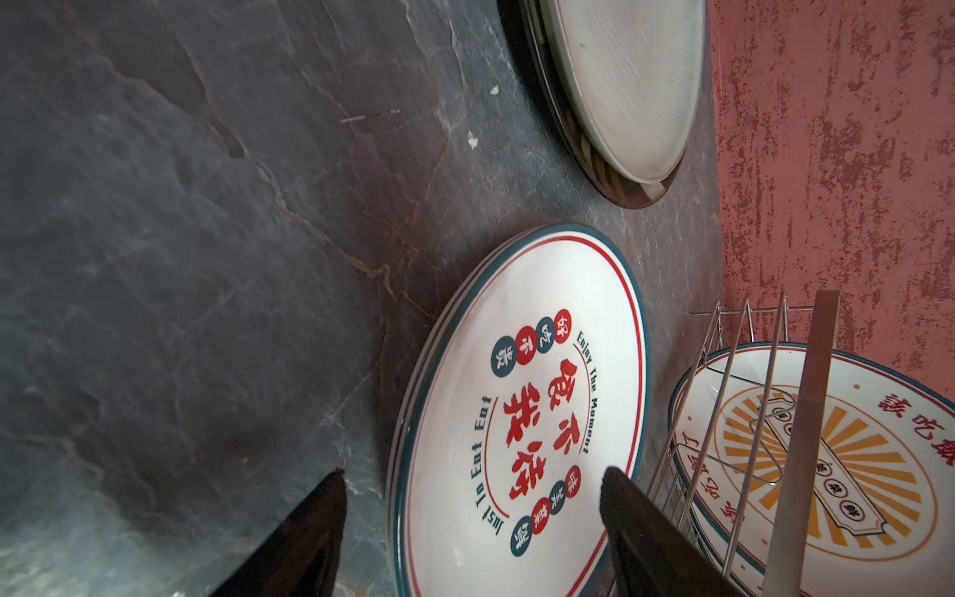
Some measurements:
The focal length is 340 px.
**To reach the dish rack at (787, 546), which way would the top plate at (628, 46) need to slide across the image, right or left?**
right

**To get the dish rack at (787, 546) onto the top plate at (628, 46), is the required image direction down or up?**
up

